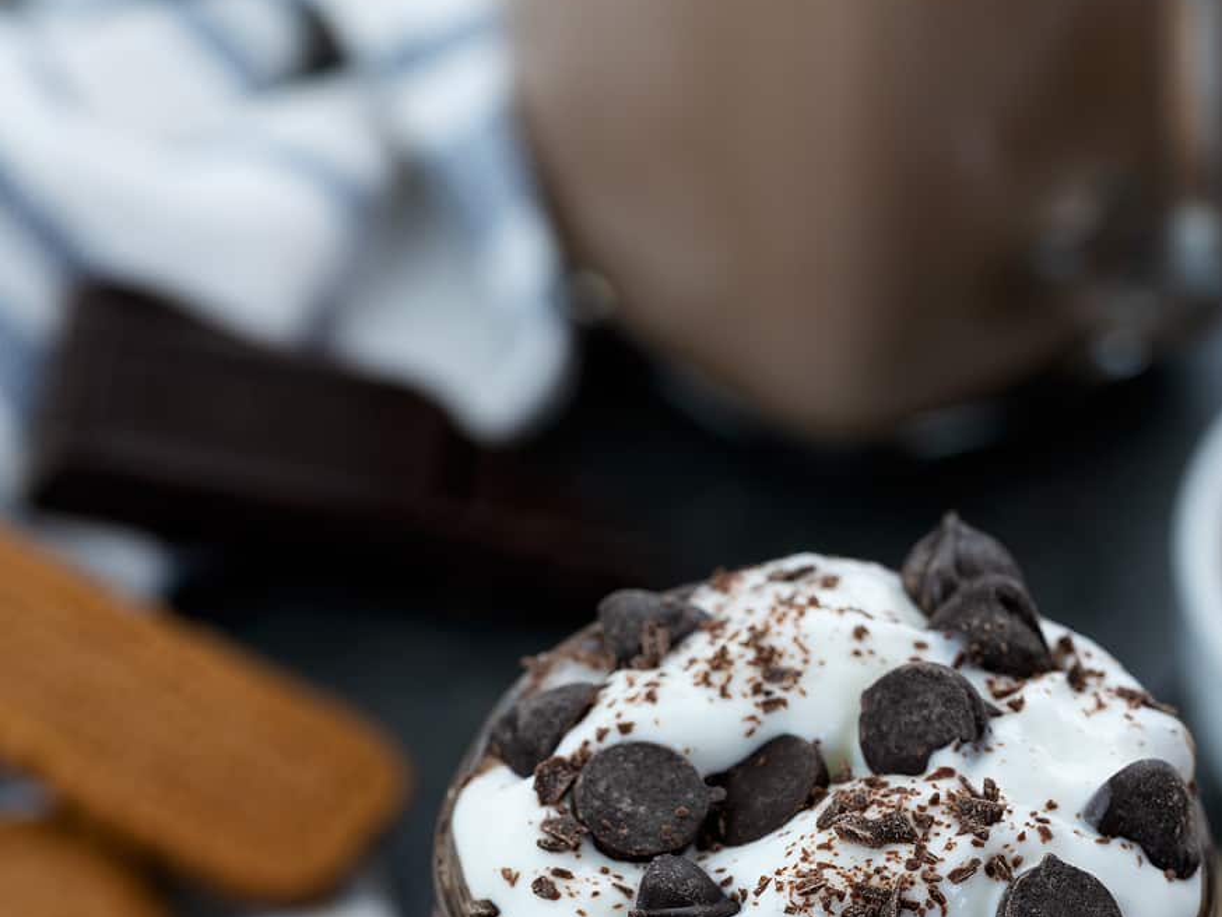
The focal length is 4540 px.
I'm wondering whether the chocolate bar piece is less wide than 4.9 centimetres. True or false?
True.
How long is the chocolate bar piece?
8.0 centimetres.
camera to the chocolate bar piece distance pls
58.5 centimetres.
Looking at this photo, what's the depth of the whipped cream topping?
37.8 centimetres.
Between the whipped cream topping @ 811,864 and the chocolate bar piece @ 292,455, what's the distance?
22.6 centimetres.
